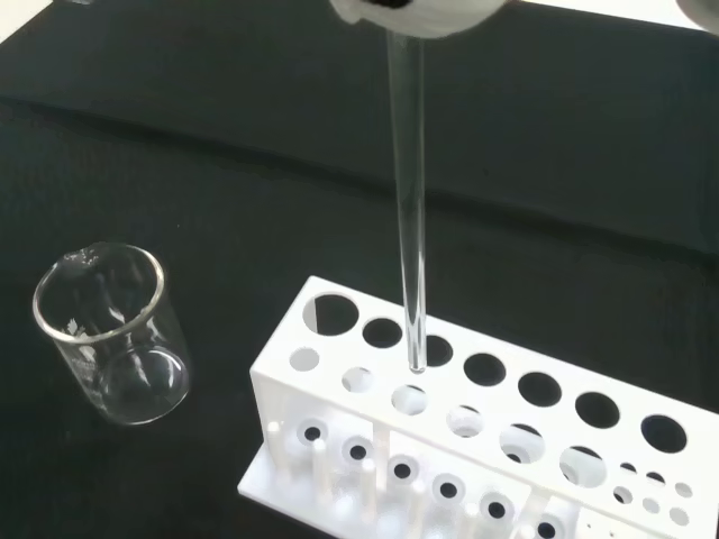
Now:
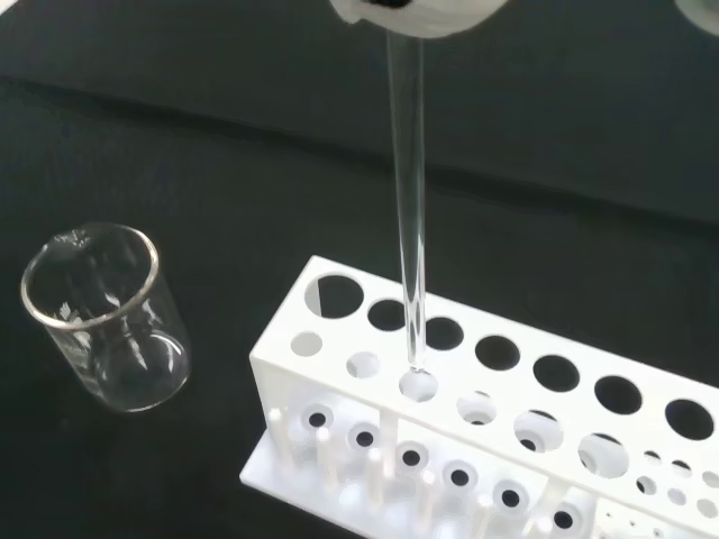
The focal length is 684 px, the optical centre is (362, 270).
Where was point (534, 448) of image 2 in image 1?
[518, 460]
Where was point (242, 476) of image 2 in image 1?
[239, 487]
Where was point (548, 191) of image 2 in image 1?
[535, 216]
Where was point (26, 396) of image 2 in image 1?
[31, 409]
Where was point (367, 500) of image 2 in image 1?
[361, 511]
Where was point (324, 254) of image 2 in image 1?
[321, 274]
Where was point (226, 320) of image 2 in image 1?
[225, 337]
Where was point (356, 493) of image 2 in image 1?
[350, 504]
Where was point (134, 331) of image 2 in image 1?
[137, 347]
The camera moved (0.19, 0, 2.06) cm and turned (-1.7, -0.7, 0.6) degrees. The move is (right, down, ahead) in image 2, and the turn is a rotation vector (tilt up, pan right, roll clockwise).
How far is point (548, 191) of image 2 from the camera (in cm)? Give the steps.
Match in image 1: (535, 216)
Lens distortion: small
Without the rotation = (535, 216) rotated by (1.7, 0.7, -0.6) degrees = (544, 193)
Parallax in x = 544 - 548 = -4 px, too small to triangulate
Depth by eye ≈ 53.4 cm
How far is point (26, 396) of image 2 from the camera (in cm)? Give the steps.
Match in image 1: (31, 409)
Lens distortion: small
Without the rotation = (31, 409) rotated by (1.7, 0.7, -0.6) degrees = (44, 391)
Parallax in x = 44 - 26 = 18 px
Pixels from centre = 44 - 362 = -318 px
Depth = (focal length × move right - pixels from centre × move ahead) / parallax = (684 × 0.19 - (-318) × 2.06) / 18 = (129.96 - (-655.08)) / 18 = 785.04 / 18 = 43.6 cm
